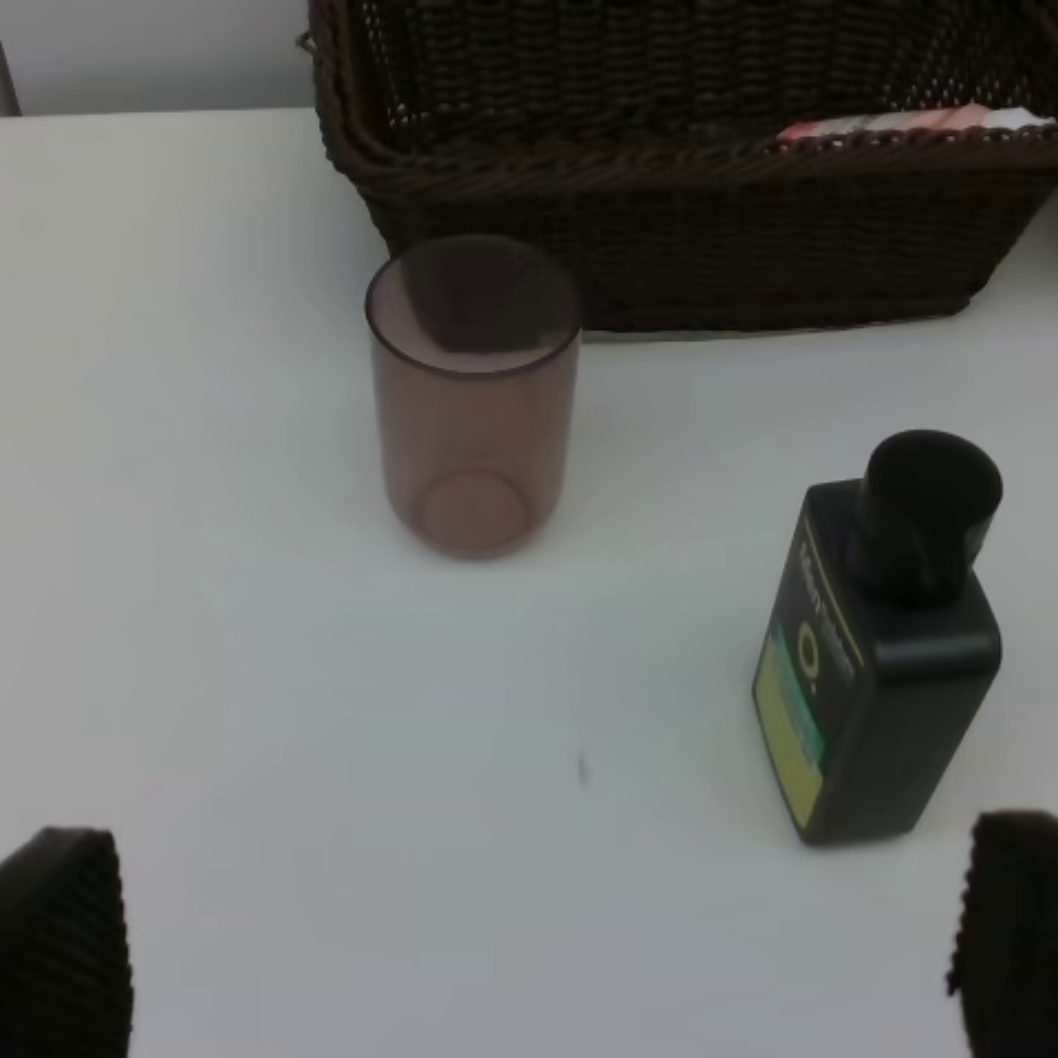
**Question:** the depth at the pump bottle? In m, please. Answer in JSON.
**Answer:** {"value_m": 0.333}

**Question:** How long is it, the cup? In m, please. Answer in JSON.
**Answer:** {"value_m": 0.109}

**Question:** the cup how wide
In m, please. Answer in JSON.
**Answer:** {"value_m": 0.063}

**Question:** What's the camera's distance to the cup? In m, please. Answer in JSON.
**Answer:** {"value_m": 0.405}

